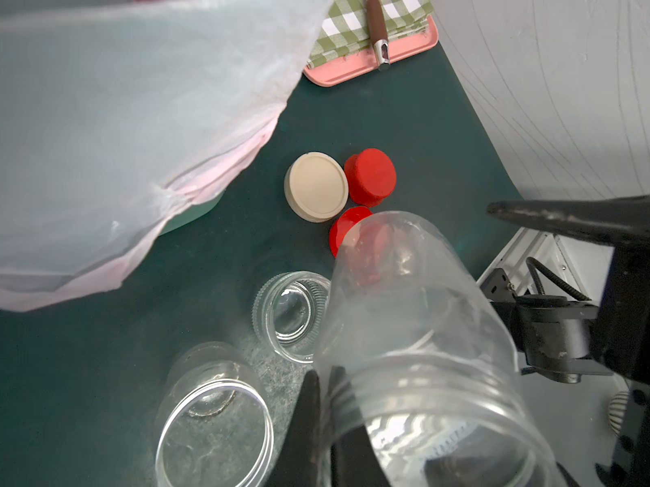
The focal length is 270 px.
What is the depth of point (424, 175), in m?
0.435
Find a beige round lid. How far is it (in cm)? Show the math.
Location: (316, 181)
Edge pixels: (294, 162), (338, 213)
Size in the image = sqrt((338 - 294)^2 + (213 - 162)^2) = 67 px
Physical size: about 7.7 cm
Distance = focal length * physical size / size in the image = 270 * 7.7 / 67 = 31.0 cm
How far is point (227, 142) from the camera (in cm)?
10.0
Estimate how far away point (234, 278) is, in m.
0.289
